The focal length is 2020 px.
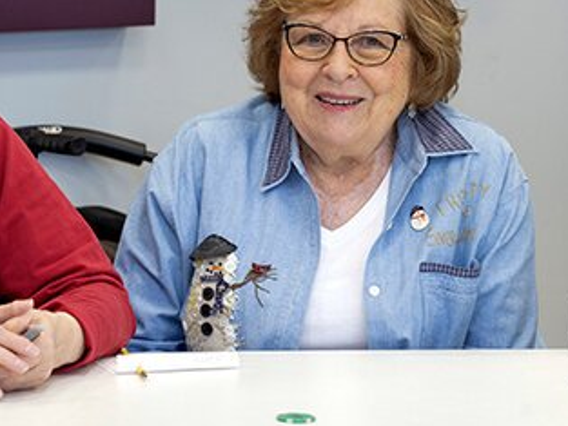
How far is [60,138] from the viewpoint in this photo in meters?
3.70

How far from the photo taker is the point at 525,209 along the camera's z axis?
9.17 feet

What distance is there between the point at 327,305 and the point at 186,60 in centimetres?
135

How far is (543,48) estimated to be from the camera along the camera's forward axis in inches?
173

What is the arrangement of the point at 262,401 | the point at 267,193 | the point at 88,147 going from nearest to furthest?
the point at 262,401, the point at 267,193, the point at 88,147

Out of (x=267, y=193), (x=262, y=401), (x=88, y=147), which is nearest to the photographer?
(x=262, y=401)

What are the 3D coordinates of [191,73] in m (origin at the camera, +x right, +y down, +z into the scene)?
(-0.18, -0.28, 3.98)

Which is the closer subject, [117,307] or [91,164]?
[117,307]

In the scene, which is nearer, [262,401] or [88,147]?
[262,401]

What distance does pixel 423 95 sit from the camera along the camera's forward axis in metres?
2.79

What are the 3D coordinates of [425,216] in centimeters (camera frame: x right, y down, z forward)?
(19, 1, 274)

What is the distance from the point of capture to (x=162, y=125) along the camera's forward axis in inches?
157

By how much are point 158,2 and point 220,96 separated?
24 cm

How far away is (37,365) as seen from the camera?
2.34m

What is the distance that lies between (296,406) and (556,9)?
2.27m

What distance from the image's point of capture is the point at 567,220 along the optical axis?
4.52 meters

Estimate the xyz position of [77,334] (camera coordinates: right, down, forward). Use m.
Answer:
(-0.25, 0.15, 2.44)

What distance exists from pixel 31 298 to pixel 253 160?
0.37 m

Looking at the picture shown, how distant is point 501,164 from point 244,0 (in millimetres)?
1323

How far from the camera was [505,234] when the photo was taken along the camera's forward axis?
276 cm

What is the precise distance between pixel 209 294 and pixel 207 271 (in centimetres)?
3

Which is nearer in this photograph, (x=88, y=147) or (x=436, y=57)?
(x=436, y=57)

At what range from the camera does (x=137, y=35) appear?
12.8 ft
